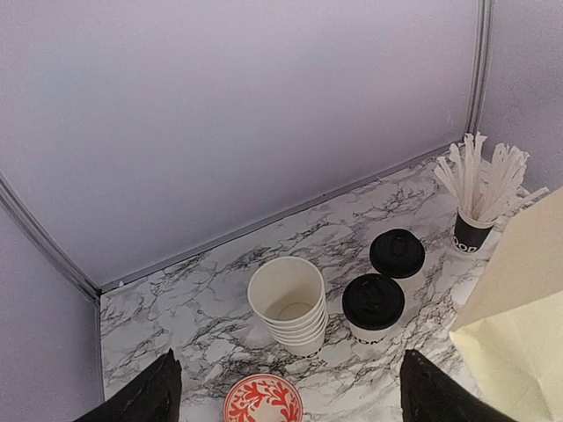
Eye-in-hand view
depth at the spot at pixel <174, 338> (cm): 51.5
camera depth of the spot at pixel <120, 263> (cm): 63.1
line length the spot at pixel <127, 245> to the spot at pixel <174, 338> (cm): 24.5
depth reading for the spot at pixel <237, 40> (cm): 44.9
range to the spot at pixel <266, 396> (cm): 40.2
